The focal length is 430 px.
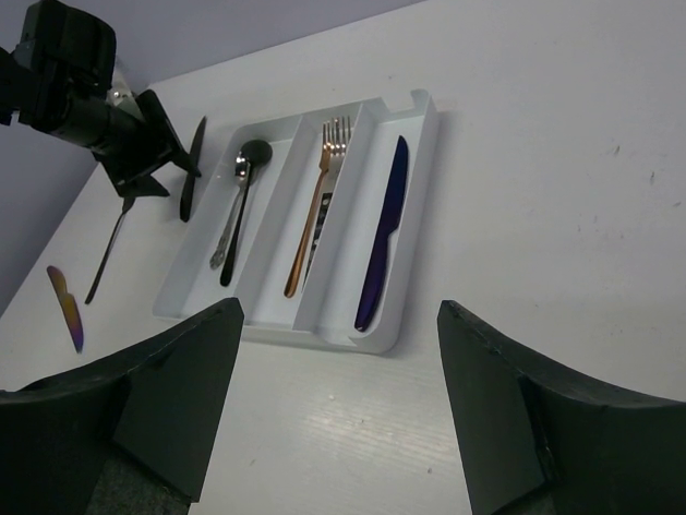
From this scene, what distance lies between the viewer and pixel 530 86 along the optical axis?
0.408m

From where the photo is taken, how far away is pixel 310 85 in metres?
0.592

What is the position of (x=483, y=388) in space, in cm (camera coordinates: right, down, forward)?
(3.2, 3.0, 9.7)

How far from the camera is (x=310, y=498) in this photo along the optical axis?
309mm

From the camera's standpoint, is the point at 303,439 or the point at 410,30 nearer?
the point at 303,439

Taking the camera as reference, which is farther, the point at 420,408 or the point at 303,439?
the point at 303,439

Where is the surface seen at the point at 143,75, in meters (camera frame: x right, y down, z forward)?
(-0.402, -0.366, 0.863)

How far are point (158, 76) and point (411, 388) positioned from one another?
32.37 inches

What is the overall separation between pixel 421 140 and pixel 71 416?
377 millimetres

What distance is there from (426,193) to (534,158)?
0.321 ft

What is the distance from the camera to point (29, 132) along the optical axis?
2.436ft

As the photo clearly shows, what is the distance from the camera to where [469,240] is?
35.4 cm

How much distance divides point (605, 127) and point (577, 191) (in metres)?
0.069

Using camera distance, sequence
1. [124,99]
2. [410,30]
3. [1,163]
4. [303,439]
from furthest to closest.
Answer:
[1,163]
[410,30]
[124,99]
[303,439]

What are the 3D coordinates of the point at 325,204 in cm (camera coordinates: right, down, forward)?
(-1.8, -5.4, 44.2)

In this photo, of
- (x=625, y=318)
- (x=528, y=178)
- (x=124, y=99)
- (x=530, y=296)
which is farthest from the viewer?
(x=124, y=99)

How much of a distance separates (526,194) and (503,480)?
30.8 centimetres

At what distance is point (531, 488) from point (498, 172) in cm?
34.1

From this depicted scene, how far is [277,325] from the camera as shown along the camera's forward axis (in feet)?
1.317

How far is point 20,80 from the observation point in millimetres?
377

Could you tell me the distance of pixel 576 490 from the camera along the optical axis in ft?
0.200

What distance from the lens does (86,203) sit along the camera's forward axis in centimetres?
72.6

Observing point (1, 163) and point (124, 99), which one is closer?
point (124, 99)
